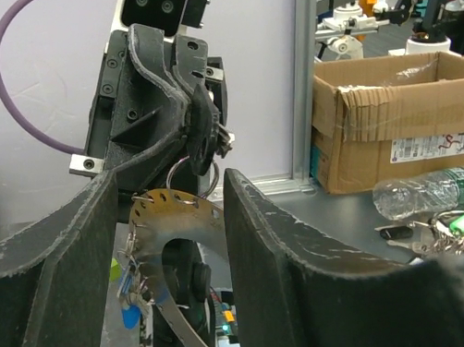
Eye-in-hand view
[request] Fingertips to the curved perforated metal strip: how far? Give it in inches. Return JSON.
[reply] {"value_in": 1.2}
